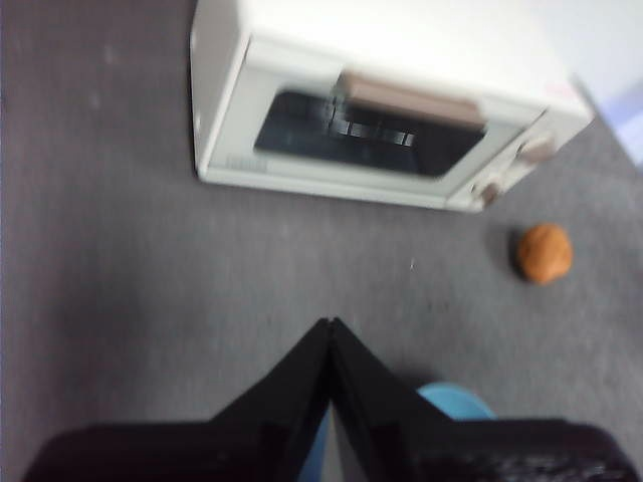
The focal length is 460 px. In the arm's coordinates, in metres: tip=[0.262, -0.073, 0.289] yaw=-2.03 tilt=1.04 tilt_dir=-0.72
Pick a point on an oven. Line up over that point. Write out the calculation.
Oven: at (383, 105)
Spot straight below the gripper: below the image
Gap right in the image ~ 0.085 m
Gap up in the image ~ 0.251 m
Image right, in the arm's axes = (cos(yaw), sin(yaw)) = (cos(-2.03), sin(-2.03)) = (-0.443, -0.896)
Image up, in the arm's axes = (-sin(yaw), cos(yaw)) = (0.896, -0.443)
Move = gap right * image right + gap up * image up = 0.085 * (-0.443, -0.896) + 0.251 * (0.896, -0.443) = (0.187, -0.187) m
Target = tip + move = (0.262, -0.073) + (0.187, -0.187) = (0.449, -0.260) m
Distance to move = sqrt(0.187**2 + (-0.187)**2) = 0.264 m
Lined up before moving (within 0.02 m)? 0.264 >= 0.02, so no
